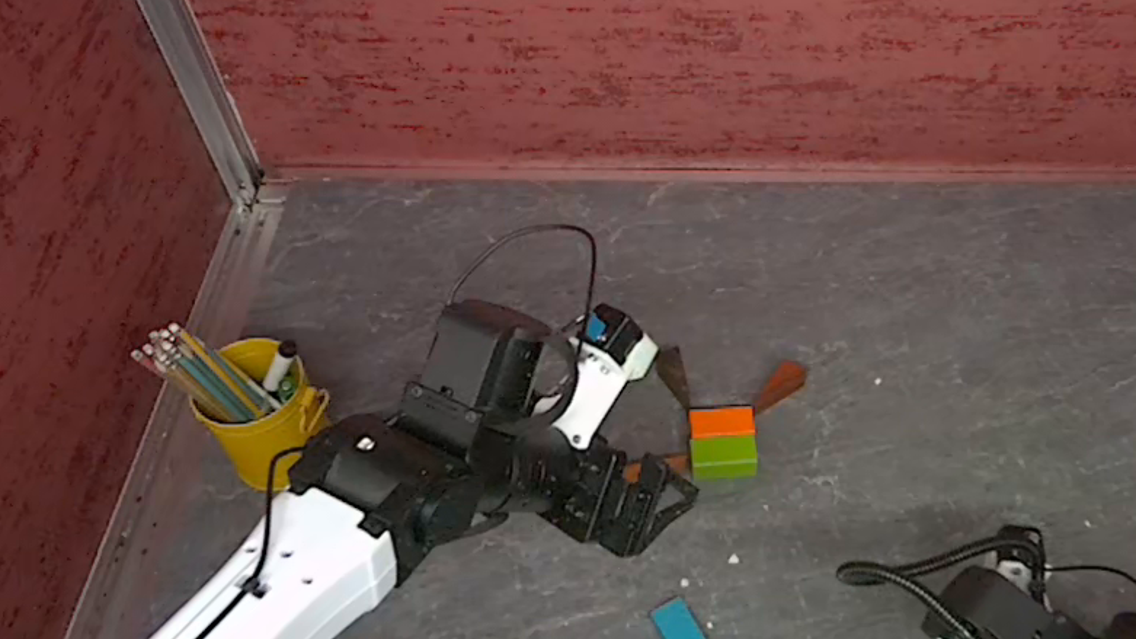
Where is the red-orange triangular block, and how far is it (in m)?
(787, 377), 1.038 m
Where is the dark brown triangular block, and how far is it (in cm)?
(674, 374), 103.5 cm
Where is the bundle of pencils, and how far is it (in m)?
(213, 380), 0.891 m
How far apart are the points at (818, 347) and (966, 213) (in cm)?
26.8
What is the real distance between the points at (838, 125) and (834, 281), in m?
0.188
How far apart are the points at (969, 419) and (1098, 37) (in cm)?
42.9
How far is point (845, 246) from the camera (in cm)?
116.6
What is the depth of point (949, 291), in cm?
113.7
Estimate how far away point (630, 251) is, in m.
1.168
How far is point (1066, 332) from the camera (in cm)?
109.7
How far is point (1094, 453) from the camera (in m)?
1.006
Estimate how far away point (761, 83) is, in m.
1.147
